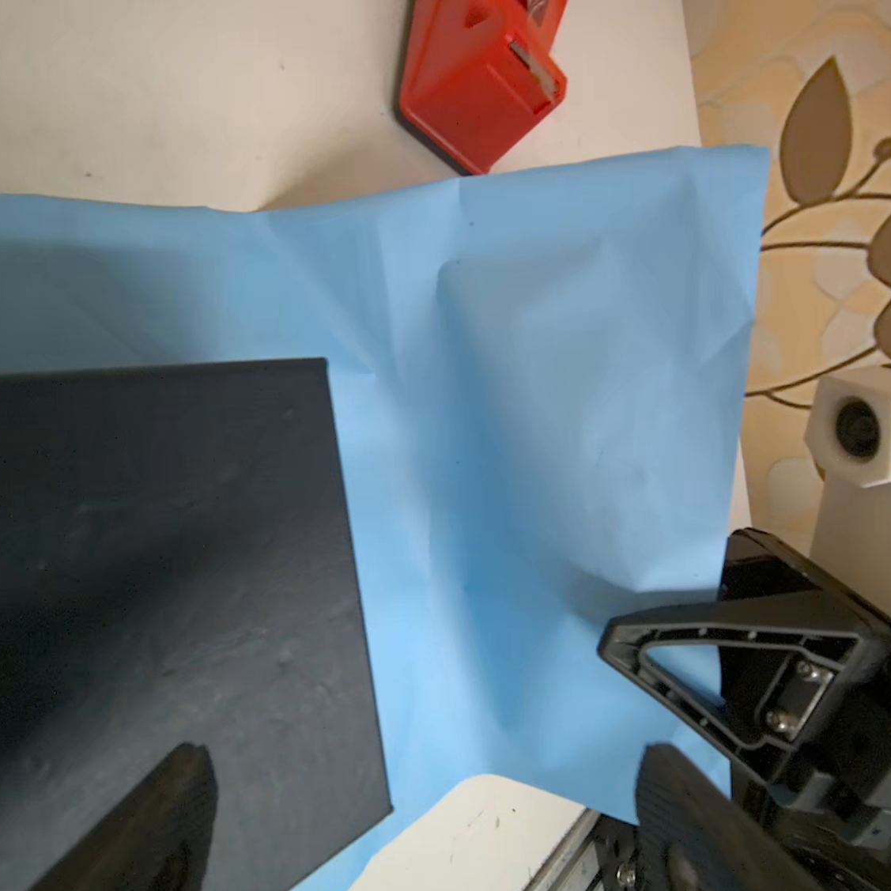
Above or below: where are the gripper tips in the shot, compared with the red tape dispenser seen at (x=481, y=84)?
below
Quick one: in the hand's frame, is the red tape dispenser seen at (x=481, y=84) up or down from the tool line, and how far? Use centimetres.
12.8cm up
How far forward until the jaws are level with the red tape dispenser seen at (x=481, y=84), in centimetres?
22.4cm
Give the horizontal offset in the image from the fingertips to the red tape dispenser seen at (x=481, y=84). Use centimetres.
2.6cm right
